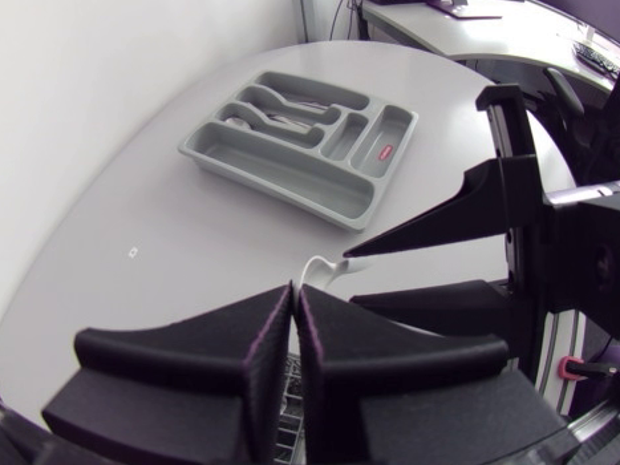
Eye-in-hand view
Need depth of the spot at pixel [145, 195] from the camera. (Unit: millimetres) 516 millimetres or so.
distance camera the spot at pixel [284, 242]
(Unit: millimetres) Approximately 434 millimetres.
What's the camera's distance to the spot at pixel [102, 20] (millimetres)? About 416 millimetres.
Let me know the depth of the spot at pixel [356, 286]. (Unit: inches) The spot at pixel [356, 286] sits about 15.3 inches away.
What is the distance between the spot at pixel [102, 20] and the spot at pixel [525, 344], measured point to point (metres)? 0.813 metres
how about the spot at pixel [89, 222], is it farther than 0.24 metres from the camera Yes.
